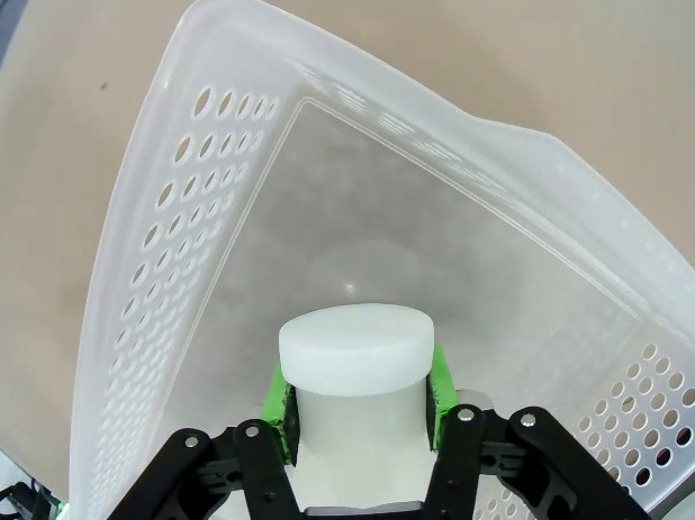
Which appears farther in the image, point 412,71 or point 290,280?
point 290,280

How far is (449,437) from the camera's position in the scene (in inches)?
3.70

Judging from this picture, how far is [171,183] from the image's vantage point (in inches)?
3.47

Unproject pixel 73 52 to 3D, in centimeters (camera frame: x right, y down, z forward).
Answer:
(-12.0, -9.2, 13.3)

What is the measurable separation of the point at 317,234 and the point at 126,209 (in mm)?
85

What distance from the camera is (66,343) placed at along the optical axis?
18.7 centimetres

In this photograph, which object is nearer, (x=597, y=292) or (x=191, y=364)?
(x=597, y=292)

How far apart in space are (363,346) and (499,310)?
74 millimetres

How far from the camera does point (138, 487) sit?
77 mm

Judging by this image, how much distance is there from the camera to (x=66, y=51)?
0.435 ft

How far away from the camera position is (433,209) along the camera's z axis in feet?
0.485

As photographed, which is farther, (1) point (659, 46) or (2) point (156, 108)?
(1) point (659, 46)

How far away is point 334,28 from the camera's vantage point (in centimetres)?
12.8

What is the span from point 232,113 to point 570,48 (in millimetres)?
124

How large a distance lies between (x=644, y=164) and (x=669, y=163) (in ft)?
0.049

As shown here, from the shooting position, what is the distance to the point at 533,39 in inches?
4.86

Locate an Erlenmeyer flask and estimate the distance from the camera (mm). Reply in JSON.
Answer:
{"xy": [354, 368], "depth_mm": 113}

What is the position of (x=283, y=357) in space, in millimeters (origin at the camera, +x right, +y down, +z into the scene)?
(-20, 31, 124)
